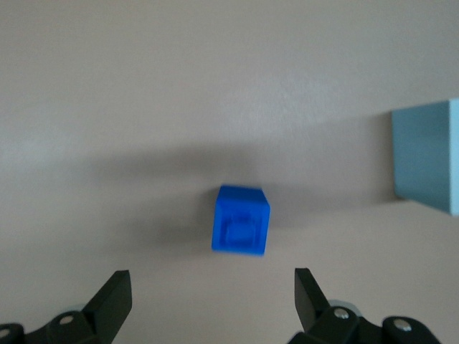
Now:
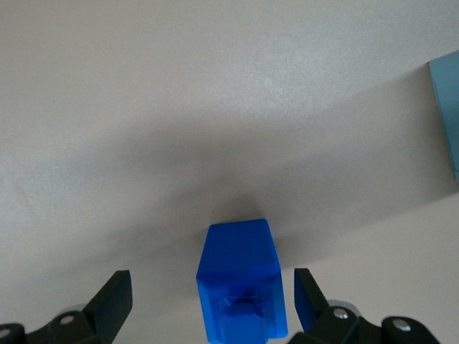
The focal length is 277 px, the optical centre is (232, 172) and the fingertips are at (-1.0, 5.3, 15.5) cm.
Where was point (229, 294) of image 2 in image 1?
[235, 215]
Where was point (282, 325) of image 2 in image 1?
[263, 247]
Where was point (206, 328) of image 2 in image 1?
[212, 239]
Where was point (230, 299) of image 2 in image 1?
[235, 218]
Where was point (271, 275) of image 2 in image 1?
[263, 209]
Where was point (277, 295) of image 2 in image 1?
[264, 223]
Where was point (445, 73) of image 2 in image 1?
[401, 120]
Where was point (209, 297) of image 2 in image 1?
[222, 214]
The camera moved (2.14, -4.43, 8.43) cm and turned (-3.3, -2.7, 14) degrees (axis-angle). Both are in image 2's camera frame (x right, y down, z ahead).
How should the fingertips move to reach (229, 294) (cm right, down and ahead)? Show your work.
In image 1: (235, 215)
Lens distortion: small
Corrected for the turn = (235, 215) rotated by (3.3, 2.7, -14) degrees = (256, 195)
Shift in y = 195 − 294 = -99 px
Pixels from centre = 195 − 172 = 23 px
Depth = (focal length × move down − pixels from centre × move ahead) ÷ shift = (277 × (-4.43) − 23 × 8.43) ÷ (-99) = (-1227.11 − 193.89) ÷ (-99) = -1421 ÷ (-99) = 14.4 cm
Right of the camera = (x − centre x) × depth ÷ focal length = (229 − 232) × 14.4 ÷ 277 = -0.2 cm
Down from the camera = (y − centre y) × depth ÷ focal length = (294 − 172) × 14.4 ÷ 277 = 6.3 cm
Offset = (right, down, depth) − fingertips = (-0.2, 6.3, 14.4) − (-1.0, 5.3, 15.5) = (0.8, 1.0, -1.1) cm
Between the fingers? yes
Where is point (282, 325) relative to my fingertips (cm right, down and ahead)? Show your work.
In image 1: (263, 247)
Lens distortion: small
Corrected for the turn = (263, 247) rotated by (3.3, 2.7, -14) degrees = (291, 220)
Shift in y = 220 − 325 = -105 px
Pixels from centre = 220 − 172 = 48 px
Depth = (focal length × move down − pixels from centre × move ahead) ÷ shift = (277 × (-4.43) − 48 × 8.43) ÷ (-105) = (-1227.11 − 404.64) ÷ (-105) = -1631.75 ÷ (-105) = 15.5 cm
Right of the camera = (x − centre x) × depth ÷ focal length = (282 − 232) × 15.5 ÷ 277 = 2.8 cm
Down from the camera = (y − centre y) × depth ÷ focal length = (325 − 172) × 15.5 ÷ 277 = 8.6 cm
Offset = (right, down, depth) − fingertips = (2.8, 8.6, 15.5) − (-1.0, 5.3, 15.5) = (3.8, 3.3, 0.0) cm
Between the fingers? no
